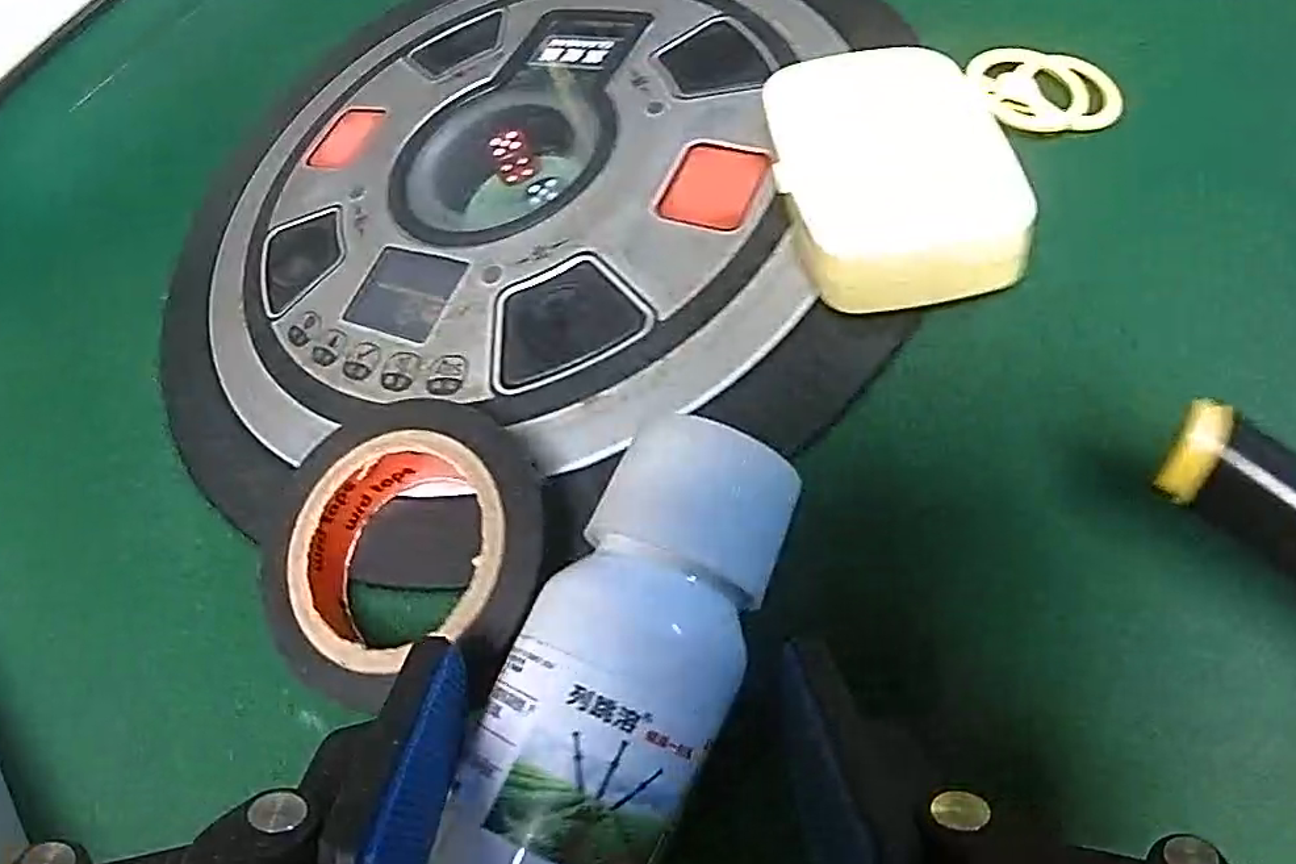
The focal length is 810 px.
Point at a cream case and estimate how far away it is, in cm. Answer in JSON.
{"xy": [901, 192], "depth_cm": 13.9}
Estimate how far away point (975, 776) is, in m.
0.11
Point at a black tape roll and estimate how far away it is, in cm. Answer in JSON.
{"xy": [406, 555], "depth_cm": 15.4}
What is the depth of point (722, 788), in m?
0.12
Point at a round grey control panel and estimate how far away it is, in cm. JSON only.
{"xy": [513, 238], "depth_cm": 18.8}
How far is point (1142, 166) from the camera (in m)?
0.15
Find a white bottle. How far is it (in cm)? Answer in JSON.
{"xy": [623, 701], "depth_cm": 10.3}
